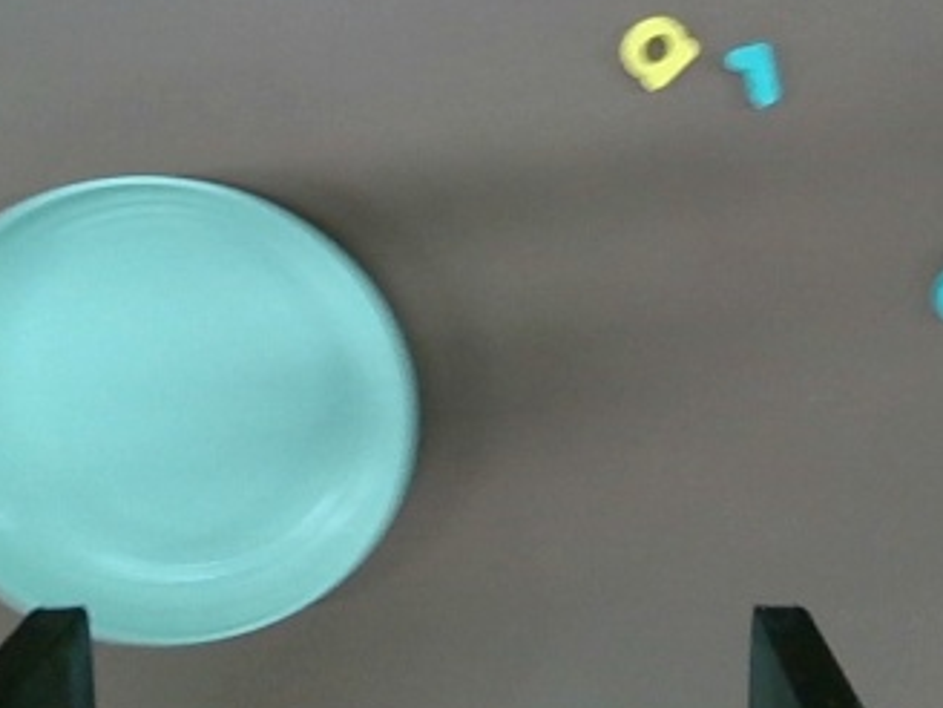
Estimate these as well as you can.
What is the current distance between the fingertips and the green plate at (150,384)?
Approx. 31.5 centimetres.
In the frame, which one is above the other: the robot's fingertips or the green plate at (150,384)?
The green plate at (150,384).
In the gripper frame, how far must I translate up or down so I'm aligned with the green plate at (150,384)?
Down by 3.4 centimetres.
